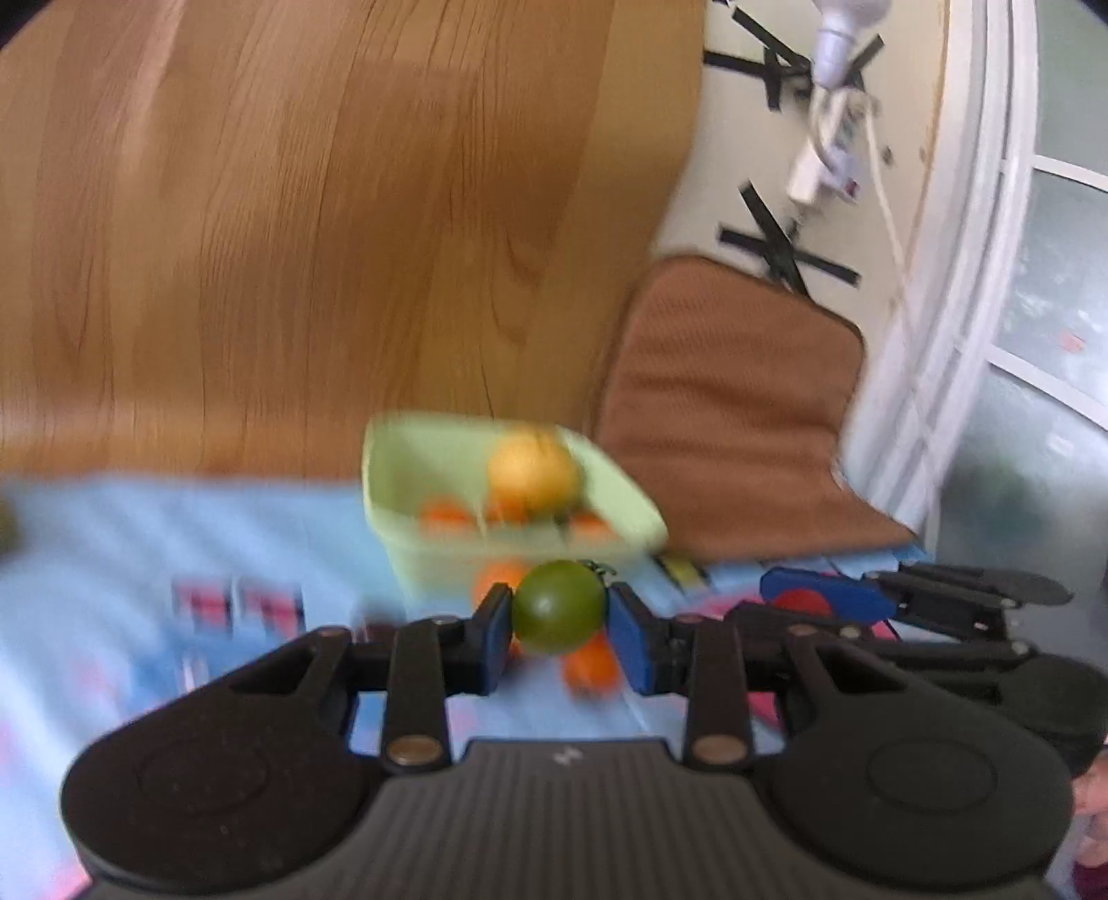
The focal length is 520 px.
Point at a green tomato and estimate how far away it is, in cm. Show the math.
Pixel: (559, 601)
Opposite edges: (558, 561), (558, 653)
Size in pixels = 653 − 561 = 92 px
Actual size ≈ 2.8 cm
Depth = focal length × actual size / size in pixels = 520 × 2.8 / 92 = 15.8 cm
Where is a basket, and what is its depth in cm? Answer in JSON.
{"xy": [417, 457], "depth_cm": 37.8}
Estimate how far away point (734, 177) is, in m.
0.40
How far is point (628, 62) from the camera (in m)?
0.30
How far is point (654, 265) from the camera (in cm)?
41.5
